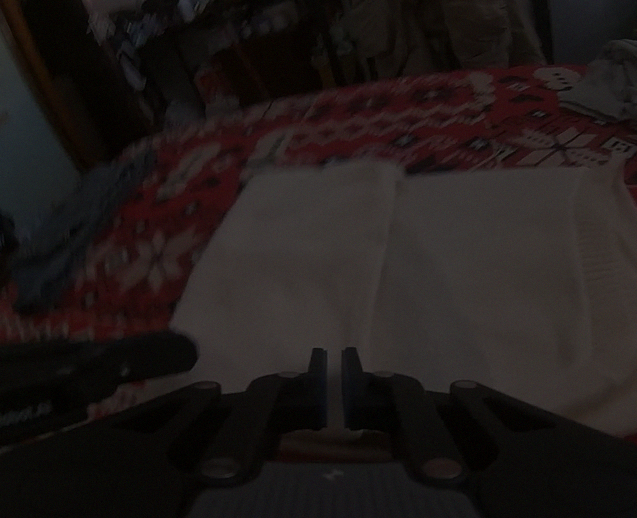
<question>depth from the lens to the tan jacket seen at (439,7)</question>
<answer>0.884 m</answer>
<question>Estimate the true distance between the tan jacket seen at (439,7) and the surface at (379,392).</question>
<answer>1.154 m</answer>
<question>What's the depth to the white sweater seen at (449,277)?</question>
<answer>0.196 m</answer>
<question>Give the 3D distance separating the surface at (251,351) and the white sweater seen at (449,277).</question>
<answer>0.112 m</answer>
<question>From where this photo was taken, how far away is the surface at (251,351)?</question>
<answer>0.189 m</answer>
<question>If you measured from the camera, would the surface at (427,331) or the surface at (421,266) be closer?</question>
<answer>The surface at (427,331)</answer>
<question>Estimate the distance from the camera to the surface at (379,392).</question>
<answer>0.090 m</answer>
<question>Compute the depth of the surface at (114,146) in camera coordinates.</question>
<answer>2.171 m</answer>
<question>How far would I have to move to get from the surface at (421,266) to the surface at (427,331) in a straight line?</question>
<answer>0.043 m</answer>
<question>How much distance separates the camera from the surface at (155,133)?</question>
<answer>2.030 m</answer>
